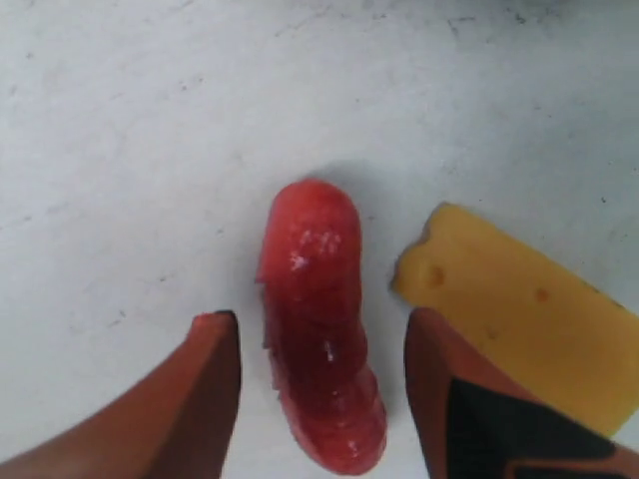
What distance is there between the cheese at (524, 314) and the sausage at (315, 300) in mm?

56

How far from the spot at pixel (149, 151) is the spot at pixel (324, 398) in mm?

80

Depth reading at the cheese at (524, 314) in mm?

132

